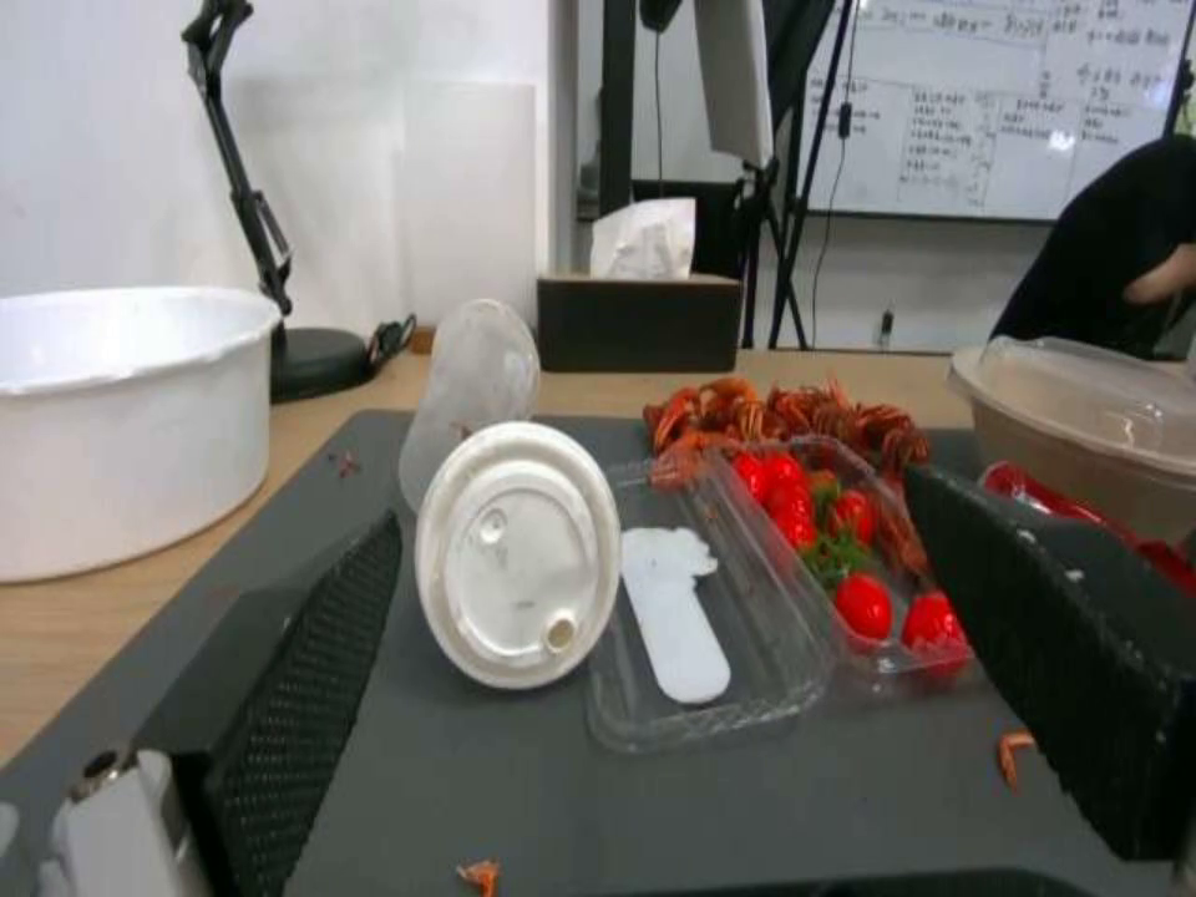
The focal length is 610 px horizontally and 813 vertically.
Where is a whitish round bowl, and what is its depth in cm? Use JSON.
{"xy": [135, 390], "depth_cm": 34.7}
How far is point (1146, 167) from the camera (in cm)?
138.4
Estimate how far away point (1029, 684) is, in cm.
8.8
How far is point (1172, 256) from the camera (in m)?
1.330
